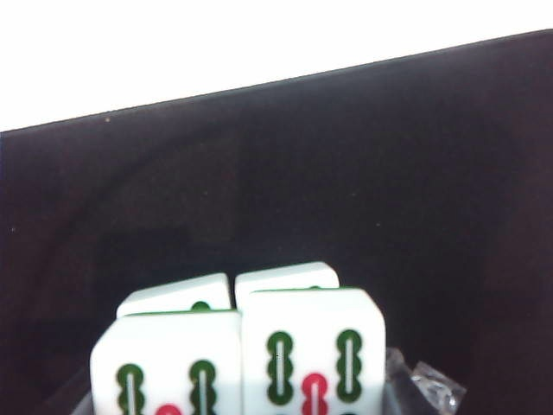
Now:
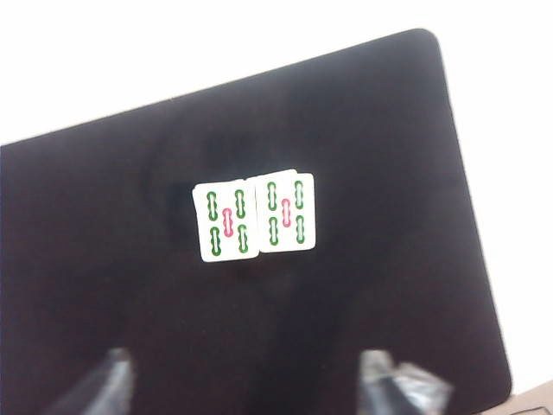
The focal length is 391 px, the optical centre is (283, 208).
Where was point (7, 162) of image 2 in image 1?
out of view
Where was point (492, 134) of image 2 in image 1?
out of view
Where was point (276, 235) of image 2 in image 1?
out of view
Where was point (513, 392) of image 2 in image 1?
out of view
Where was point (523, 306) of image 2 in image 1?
out of view
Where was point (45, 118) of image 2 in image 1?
out of view
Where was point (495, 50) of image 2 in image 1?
out of view
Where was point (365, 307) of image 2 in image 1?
out of view
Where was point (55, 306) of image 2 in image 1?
out of view
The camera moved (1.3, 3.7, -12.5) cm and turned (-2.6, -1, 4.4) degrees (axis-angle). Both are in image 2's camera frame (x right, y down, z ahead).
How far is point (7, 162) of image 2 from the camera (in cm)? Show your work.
In image 1: out of view, so can't triangulate
Estimated depth ≈ 24.8 cm
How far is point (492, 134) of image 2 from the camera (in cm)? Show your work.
In image 1: out of view, so can't triangulate
Estimated depth ≈ 28.6 cm
